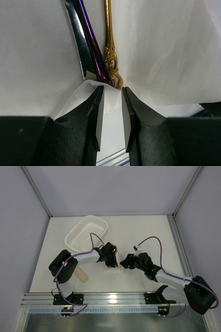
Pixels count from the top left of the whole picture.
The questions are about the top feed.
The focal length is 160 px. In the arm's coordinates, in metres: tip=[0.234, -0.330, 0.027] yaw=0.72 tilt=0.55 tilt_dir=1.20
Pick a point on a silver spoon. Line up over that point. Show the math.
Silver spoon: at (74, 27)
Going straight down, the gripper lands at: (108, 85)
Gap right in the image ≈ -0.024 m
Gap up in the image ≈ 0.064 m
Image right, in the arm's axes = (cos(yaw), sin(yaw)) = (cos(0.72), sin(0.72)) = (0.752, 0.659)
Image up, in the arm's axes = (-sin(yaw), cos(yaw)) = (-0.659, 0.752)
Move = gap right * image right + gap up * image up = -0.024 * (0.752, 0.659) + 0.064 * (-0.659, 0.752) = (-0.060, 0.032) m
New position = tip + move = (0.234, -0.330) + (-0.060, 0.032) = (0.174, -0.298) m
Distance to move = sqrt((-0.060)^2 + 0.032^2) = 0.068 m
Lined up before moving (within 0.02 m)? 0.068 >= 0.02, so no
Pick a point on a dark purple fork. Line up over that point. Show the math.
Dark purple fork: at (84, 23)
Going straight down, the gripper lands at: (108, 85)
Gap right in the image ≈ -0.018 m
Gap up in the image ≈ 0.066 m
Image right, in the arm's axes = (cos(yaw), sin(yaw)) = (cos(0.72), sin(0.72)) = (0.752, 0.659)
Image up, in the arm's axes = (-sin(yaw), cos(yaw)) = (-0.659, 0.752)
Move = gap right * image right + gap up * image up = -0.018 * (0.752, 0.659) + 0.066 * (-0.659, 0.752) = (-0.057, 0.038) m
New position = tip + move = (0.234, -0.330) + (-0.057, 0.038) = (0.177, -0.292) m
Distance to move = sqrt((-0.057)^2 + 0.038^2) = 0.069 m
Lined up before moving (within 0.02 m)? 0.069 >= 0.02, so no
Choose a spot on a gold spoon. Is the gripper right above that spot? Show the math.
Gold spoon: at (106, 23)
Going straight down, the gripper lands at: (108, 85)
Gap right in the image ≈ 0.001 m
Gap up in the image ≈ 0.063 m
Image right, in the arm's axes = (cos(yaw), sin(yaw)) = (cos(0.72), sin(0.72)) = (0.752, 0.659)
Image up, in the arm's axes = (-sin(yaw), cos(yaw)) = (-0.659, 0.752)
Move = gap right * image right + gap up * image up = 0.001 * (0.752, 0.659) + 0.063 * (-0.659, 0.752) = (-0.041, 0.048) m
New position = tip + move = (0.234, -0.330) + (-0.041, 0.048) = (0.193, -0.282) m
Distance to move = sqrt((-0.041)^2 + 0.048^2) = 0.063 m
Lined up (within 0.02 m)? 0.063 >= 0.02, so no
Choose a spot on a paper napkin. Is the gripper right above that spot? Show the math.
Paper napkin: at (167, 47)
Going straight down, the gripper lands at: (108, 85)
Gap right in the image ≈ 0.073 m
Gap up in the image ≈ 0.025 m
Image right, in the arm's axes = (cos(yaw), sin(yaw)) = (cos(0.72), sin(0.72)) = (0.752, 0.659)
Image up, in the arm's axes = (-sin(yaw), cos(yaw)) = (-0.659, 0.752)
Move = gap right * image right + gap up * image up = 0.073 * (0.752, 0.659) + 0.025 * (-0.659, 0.752) = (0.038, 0.067) m
New position = tip + move = (0.234, -0.330) + (0.038, 0.067) = (0.272, -0.263) m
Distance to move = sqrt(0.038^2 + 0.067^2) = 0.077 m
Lined up (within 0.02 m)? 0.077 >= 0.02, so no
